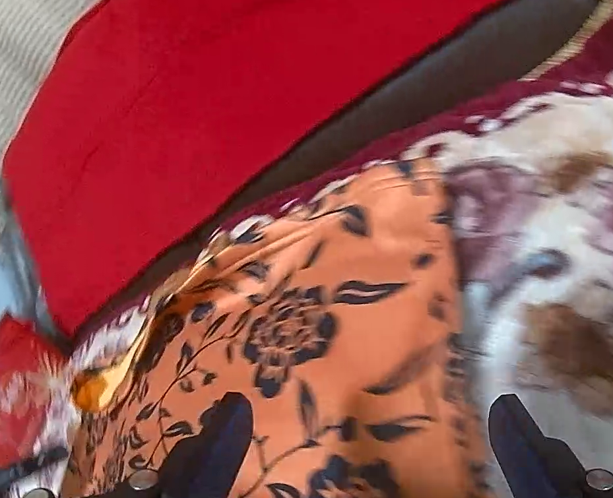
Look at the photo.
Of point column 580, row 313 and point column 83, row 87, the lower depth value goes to point column 580, row 313.
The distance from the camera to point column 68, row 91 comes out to 28.4 inches.
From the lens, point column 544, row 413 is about 6.1 inches away.
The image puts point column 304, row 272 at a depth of 11.2 inches.
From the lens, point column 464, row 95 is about 17.3 inches away.
